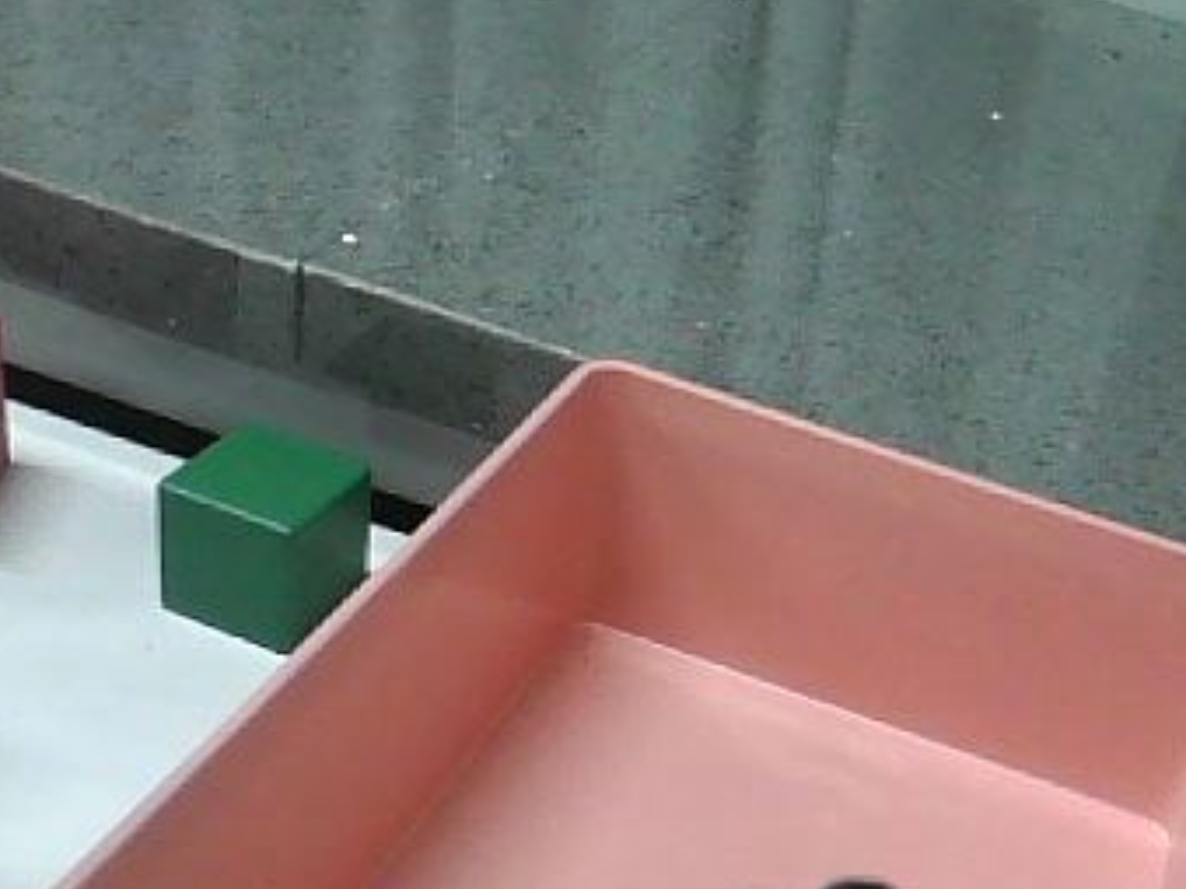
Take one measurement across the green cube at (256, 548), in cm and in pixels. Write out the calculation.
Real size ~ 6.7 cm
Edges: (229, 630), (293, 437)
Size in pixels = sqrt((293 - 229)**2 + (630 - 437)**2) = 203 px
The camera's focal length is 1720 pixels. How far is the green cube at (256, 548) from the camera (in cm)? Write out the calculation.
Distance = focal length * real size / size in pixels = 1720 * 6.7 / 203 = 56.8 cm
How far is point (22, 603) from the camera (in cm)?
56.3
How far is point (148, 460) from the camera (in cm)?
64.0
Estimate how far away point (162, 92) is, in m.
0.675
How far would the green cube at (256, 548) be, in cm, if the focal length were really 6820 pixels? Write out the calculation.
Distance = focal length * real size / size in pixels = 6820 * 6.7 / 203 = 225.1 cm
